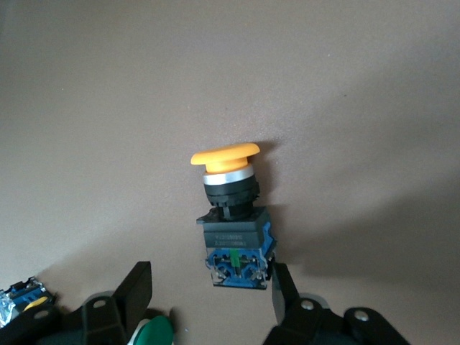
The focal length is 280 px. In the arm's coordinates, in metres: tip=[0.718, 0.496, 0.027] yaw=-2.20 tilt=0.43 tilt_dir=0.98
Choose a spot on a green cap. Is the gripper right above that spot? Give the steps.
Green cap: at (154, 332)
Spot straight below the gripper: (213, 274)
Error right in the image ≈ -0.051 m
Error up in the image ≈ -0.058 m
Image right, in the arm's axes = (cos(yaw), sin(yaw)) = (cos(-2.20), sin(-2.20)) = (-0.589, -0.808)
Image up, in the arm's axes = (-sin(yaw), cos(yaw)) = (0.808, -0.589)
Move = error right × image right + error up × image up = -0.051 × (-0.589, -0.808) + (-0.058) × (0.808, -0.589) = (-0.017, 0.075) m
New position = tip + move = (0.718, 0.496) + (-0.017, 0.075) = (0.701, 0.571) m
Distance to move = √((-0.017)² + 0.075²) = 0.077 m
Lined up (within 0.02 m)? 0.077 ≥ 0.02, so no
